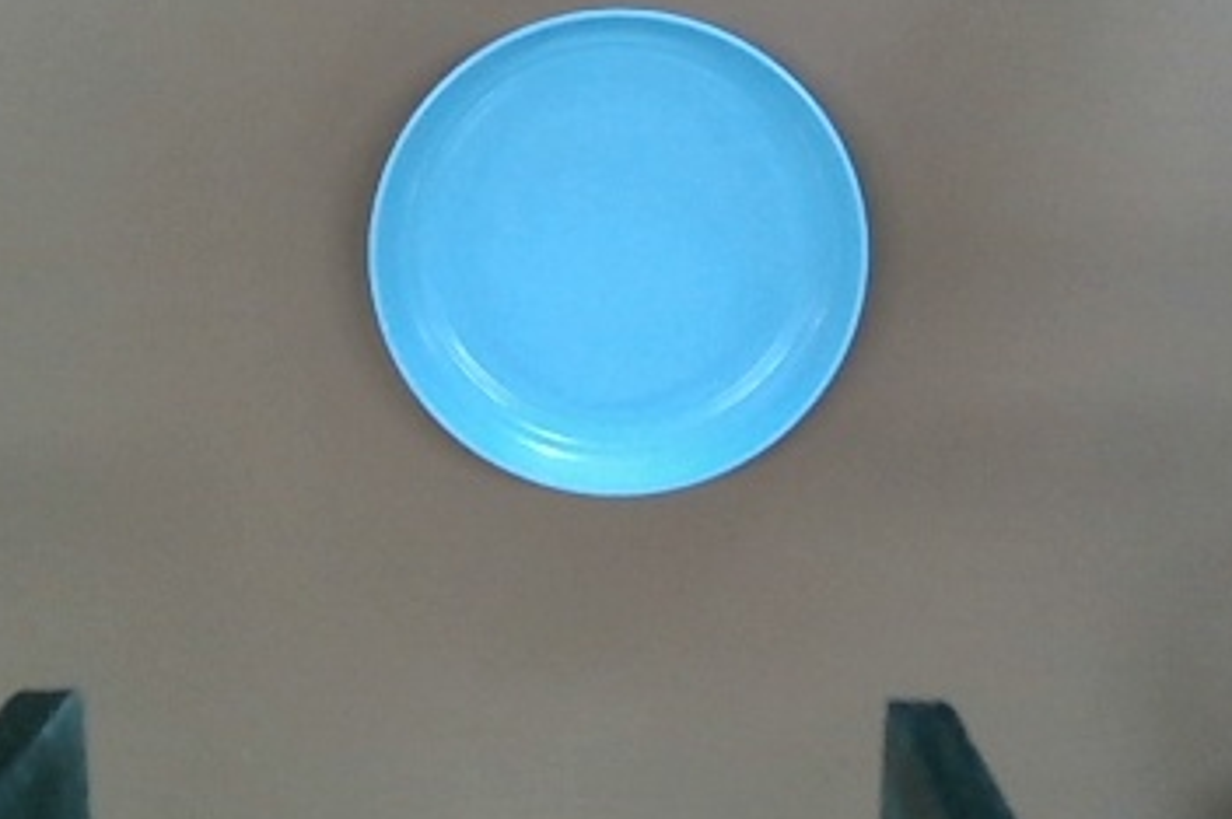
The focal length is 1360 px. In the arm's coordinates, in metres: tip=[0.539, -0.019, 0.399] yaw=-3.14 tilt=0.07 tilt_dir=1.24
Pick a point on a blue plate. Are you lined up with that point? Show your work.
Blue plate: at (617, 253)
Going straight down, the gripper lands at: (572, 210)
Error right in the picture ≈ 0.018 m
Error up in the picture ≈ -0.018 m
Picture right, in the arm's axes = (cos(yaw), sin(yaw)) = (cos(-3.14), sin(-3.14)) = (-1.000, -0.002)
Picture up, in the arm's axes = (-sin(yaw), cos(yaw)) = (0.002, -1.000)
Move = error right * picture right + error up * picture up = 0.018 * (-1.000, -0.002) + (-0.018) * (0.002, -1.000) = (-0.018, 0.018) m
Target = tip + move = (0.539, -0.019) + (-0.018, 0.018) = (0.521, -0.001) m
Distance to move = sqrt((-0.018)^2 + 0.018^2) = 0.025 m
Lined up (within 0.02 m)? 0.025 >= 0.02, so no
